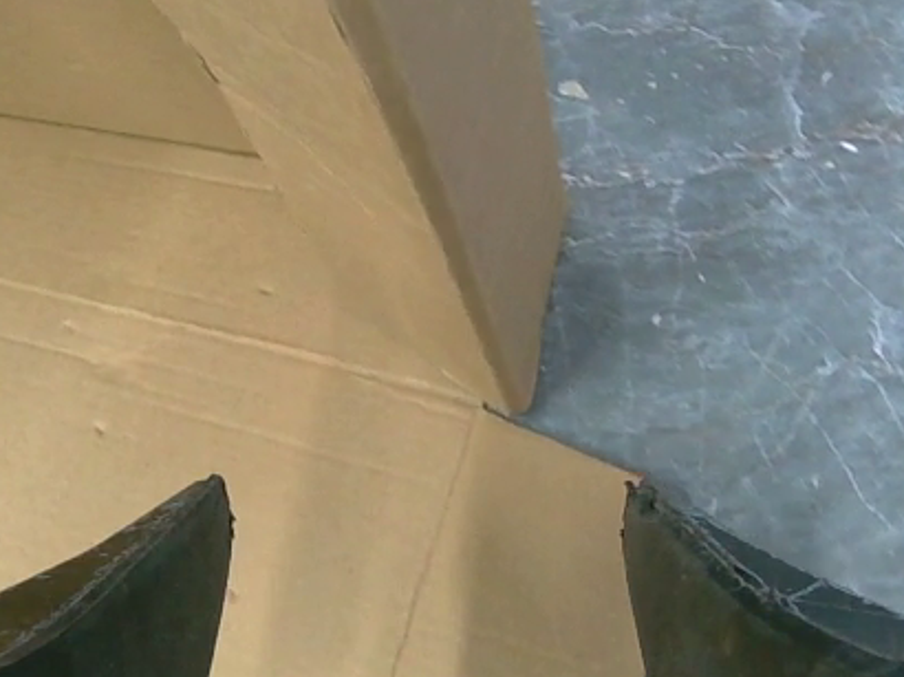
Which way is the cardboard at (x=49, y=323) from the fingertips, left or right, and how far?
Left 117 mm.

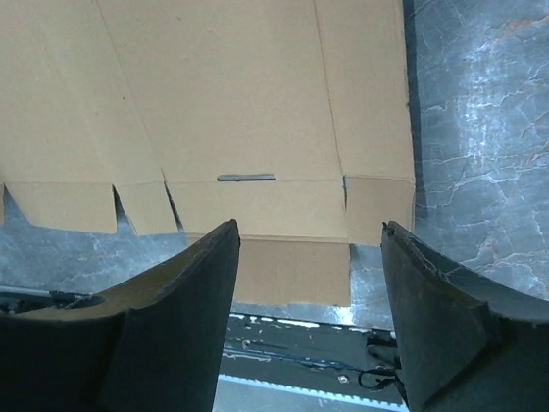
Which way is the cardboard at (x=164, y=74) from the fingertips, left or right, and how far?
Left 122 mm.

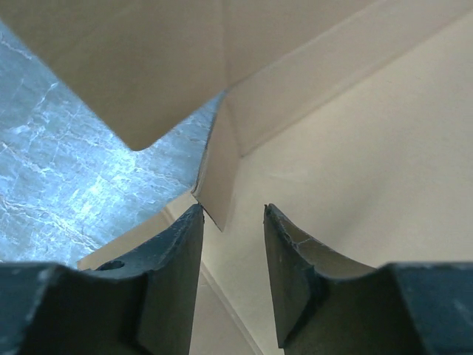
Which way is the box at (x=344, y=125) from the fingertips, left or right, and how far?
Right 82 mm.

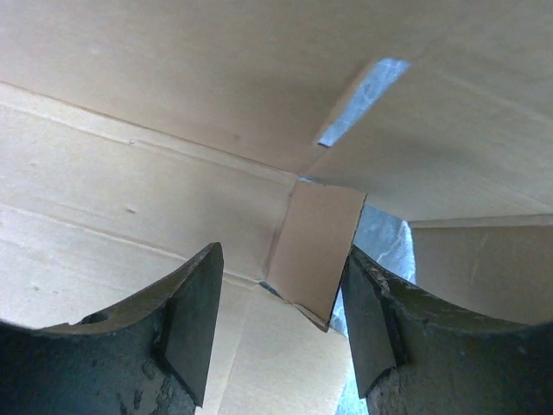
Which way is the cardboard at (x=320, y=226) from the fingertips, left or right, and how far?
Right 19 mm.

